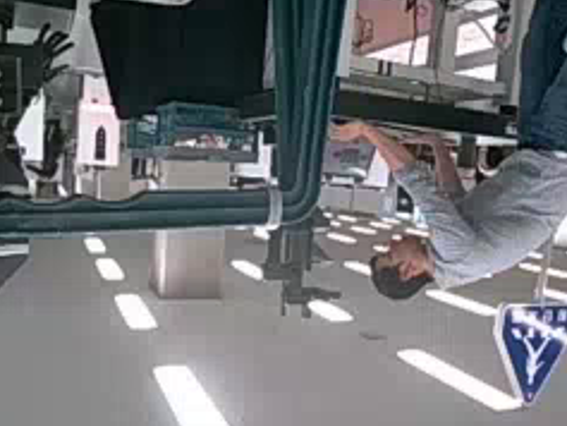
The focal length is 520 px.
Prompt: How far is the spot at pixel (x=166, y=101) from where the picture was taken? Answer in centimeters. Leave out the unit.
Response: 243.3

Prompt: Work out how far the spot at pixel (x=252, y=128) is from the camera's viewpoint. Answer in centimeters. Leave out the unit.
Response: 242.6

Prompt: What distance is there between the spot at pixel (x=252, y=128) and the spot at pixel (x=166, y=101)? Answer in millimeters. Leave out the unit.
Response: 429

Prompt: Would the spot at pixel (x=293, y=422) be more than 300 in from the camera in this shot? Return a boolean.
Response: false

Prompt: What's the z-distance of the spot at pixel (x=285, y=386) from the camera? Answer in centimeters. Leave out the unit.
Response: 402.4

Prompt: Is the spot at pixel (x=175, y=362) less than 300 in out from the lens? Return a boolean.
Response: true

